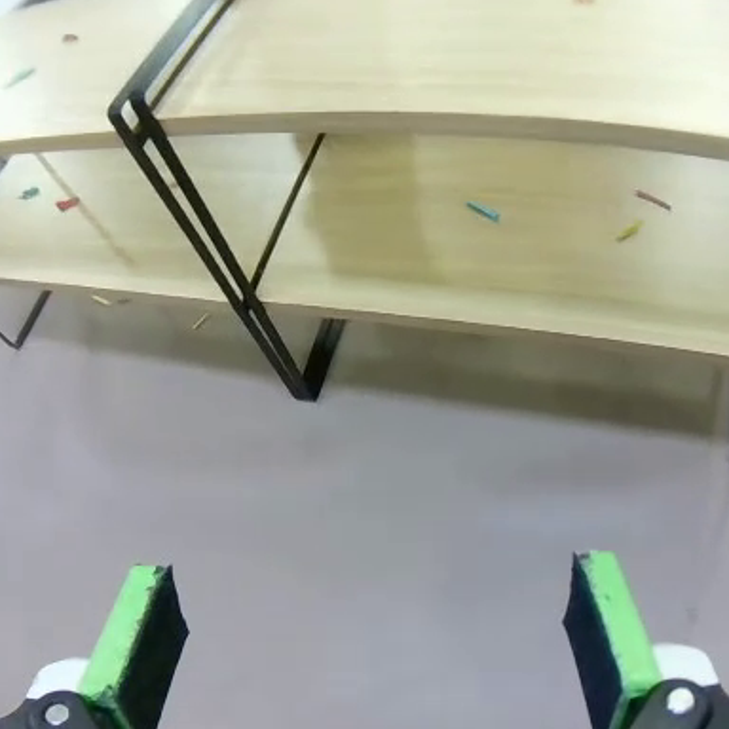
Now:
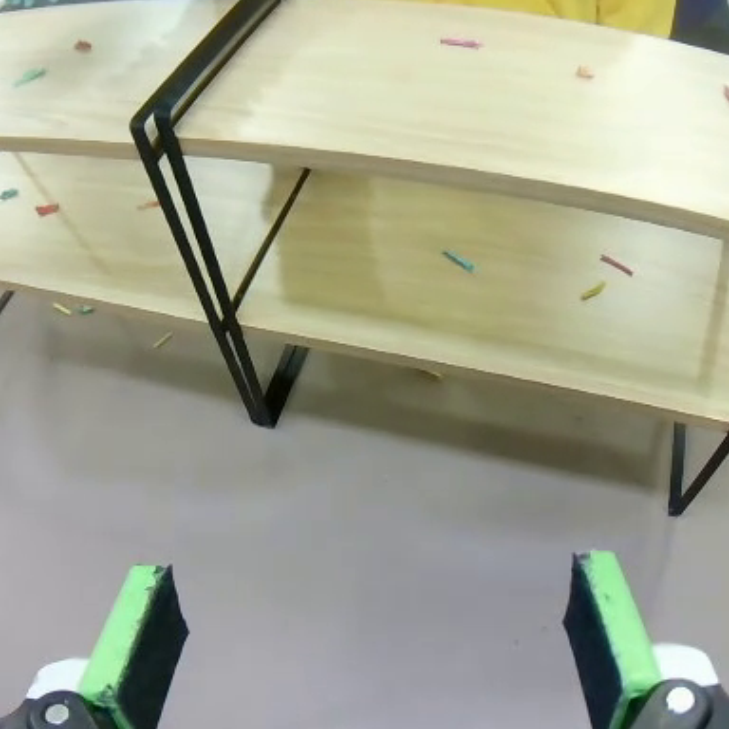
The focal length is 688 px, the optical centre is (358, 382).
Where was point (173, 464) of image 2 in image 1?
[216, 446]
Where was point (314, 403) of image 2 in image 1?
[356, 373]
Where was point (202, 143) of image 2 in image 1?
[182, 121]
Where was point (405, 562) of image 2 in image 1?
[455, 532]
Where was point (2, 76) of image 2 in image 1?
out of view
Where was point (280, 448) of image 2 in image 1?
[319, 423]
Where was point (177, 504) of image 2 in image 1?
[222, 487]
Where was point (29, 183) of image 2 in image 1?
[50, 179]
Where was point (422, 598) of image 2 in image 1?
[474, 569]
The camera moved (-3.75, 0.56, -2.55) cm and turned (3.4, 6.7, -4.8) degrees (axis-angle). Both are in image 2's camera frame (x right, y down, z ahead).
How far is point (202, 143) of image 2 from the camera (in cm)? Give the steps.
In image 1: (182, 121)
Lens distortion: too large to triangulate
Depth ≈ 37.8 cm
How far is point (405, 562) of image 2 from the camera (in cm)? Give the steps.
In image 1: (455, 532)
Lens distortion: small
Corrected for the turn = (455, 532) rotated by (-3.4, -6.7, 4.8) degrees = (360, 578)
Parallax in x = 360 - 405 = -45 px
Pixels from centre = 360 - 358 = 2 px
Depth = (focal length × move right - pixels from centre × move ahead) / parallax = (688 × (-3.75) - 2 × (-2.55)) / (-45) = (-2580 - (-5.1)) / (-45) = -2574.9 / (-45) = 57.2 cm
